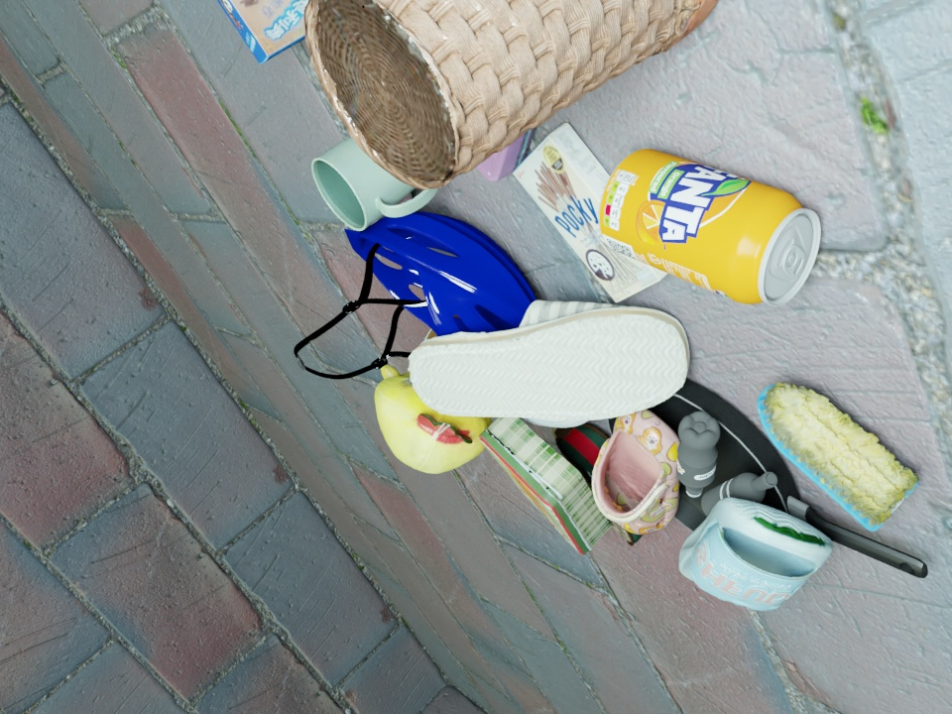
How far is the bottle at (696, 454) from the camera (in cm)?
82.8
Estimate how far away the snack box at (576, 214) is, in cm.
77.3
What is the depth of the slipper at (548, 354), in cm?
85.2
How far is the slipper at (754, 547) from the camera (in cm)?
82.7
